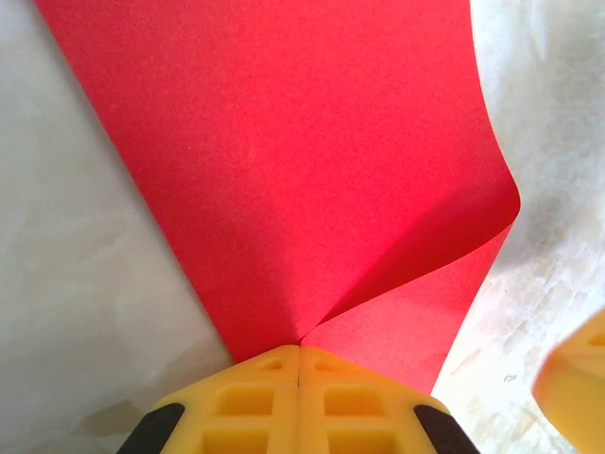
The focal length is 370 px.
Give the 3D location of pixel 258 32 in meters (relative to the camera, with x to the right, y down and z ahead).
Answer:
(-0.007, -0.036, 0.068)

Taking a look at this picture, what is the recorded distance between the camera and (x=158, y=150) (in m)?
0.064

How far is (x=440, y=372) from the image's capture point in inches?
5.48

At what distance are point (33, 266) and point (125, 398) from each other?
3.2 centimetres

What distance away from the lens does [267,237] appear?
81 mm

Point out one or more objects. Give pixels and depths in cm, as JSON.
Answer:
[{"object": "paper", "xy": [302, 170], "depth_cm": 8.2}]

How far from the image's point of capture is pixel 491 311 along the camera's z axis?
149mm

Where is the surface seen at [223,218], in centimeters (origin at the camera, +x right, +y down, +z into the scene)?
(-1.4, -0.2, 7.4)

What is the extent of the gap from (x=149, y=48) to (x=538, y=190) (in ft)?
0.482

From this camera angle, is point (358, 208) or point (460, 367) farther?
point (460, 367)

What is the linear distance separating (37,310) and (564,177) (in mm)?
185

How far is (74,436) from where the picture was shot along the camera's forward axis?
0.228 feet

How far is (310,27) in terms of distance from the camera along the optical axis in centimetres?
7.3

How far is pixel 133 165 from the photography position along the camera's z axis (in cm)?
6.2

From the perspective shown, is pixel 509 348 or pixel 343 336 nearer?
pixel 343 336

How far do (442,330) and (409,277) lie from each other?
3.4 cm

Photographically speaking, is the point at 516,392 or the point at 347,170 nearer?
the point at 347,170

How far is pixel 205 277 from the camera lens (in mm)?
75
